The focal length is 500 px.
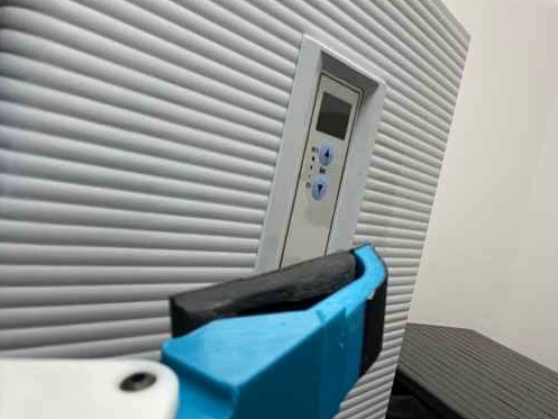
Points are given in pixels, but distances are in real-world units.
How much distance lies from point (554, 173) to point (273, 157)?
856 millimetres

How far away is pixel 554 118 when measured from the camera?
3.097 feet

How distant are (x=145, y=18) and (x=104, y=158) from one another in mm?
54

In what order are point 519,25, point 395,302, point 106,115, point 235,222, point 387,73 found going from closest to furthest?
point 106,115 → point 235,222 → point 387,73 → point 395,302 → point 519,25

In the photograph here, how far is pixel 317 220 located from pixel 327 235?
0.014 metres

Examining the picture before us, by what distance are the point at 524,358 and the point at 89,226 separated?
0.550 meters

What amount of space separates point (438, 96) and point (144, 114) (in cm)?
21.9

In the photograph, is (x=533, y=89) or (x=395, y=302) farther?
(x=533, y=89)

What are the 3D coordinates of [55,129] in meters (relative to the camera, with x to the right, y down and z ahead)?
(-0.077, -0.027, 0.175)

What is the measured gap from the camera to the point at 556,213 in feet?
2.997

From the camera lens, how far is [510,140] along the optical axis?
92.2cm

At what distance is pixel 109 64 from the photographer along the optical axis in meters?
0.182

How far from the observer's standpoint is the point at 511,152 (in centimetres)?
92.7

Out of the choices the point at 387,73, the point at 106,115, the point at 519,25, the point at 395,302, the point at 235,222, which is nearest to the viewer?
the point at 106,115

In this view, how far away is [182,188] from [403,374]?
327mm

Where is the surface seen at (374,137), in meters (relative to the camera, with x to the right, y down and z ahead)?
(0.056, -0.042, 0.294)

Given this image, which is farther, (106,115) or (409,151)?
(409,151)

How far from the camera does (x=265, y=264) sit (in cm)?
25.3

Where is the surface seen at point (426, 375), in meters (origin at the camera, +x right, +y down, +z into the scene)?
(0.131, 0.148, 0.453)

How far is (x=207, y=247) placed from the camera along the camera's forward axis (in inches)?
8.91

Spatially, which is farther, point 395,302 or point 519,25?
point 519,25

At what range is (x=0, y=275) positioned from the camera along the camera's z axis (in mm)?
174

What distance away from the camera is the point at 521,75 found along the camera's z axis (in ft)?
3.005
